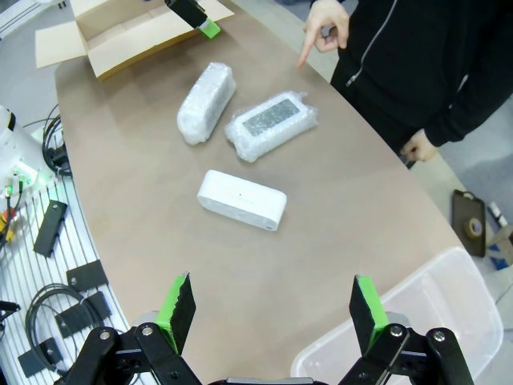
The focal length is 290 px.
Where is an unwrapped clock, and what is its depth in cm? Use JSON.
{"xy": [242, 200], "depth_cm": 43.3}
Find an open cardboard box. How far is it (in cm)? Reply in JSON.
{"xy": [121, 27], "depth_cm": 73.2}
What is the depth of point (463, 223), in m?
1.44
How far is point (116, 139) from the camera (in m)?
0.56
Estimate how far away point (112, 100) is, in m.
0.61
